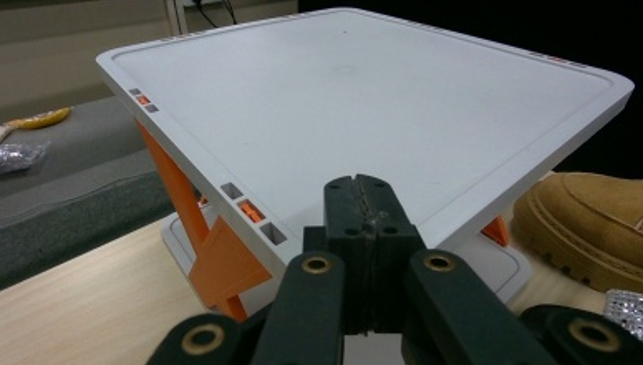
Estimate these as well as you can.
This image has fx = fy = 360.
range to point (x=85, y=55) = 47.7 inches
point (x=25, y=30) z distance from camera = 43.0 inches
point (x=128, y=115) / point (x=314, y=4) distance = 48.2 inches
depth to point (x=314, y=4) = 46.8 inches
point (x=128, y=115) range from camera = 74.0 inches
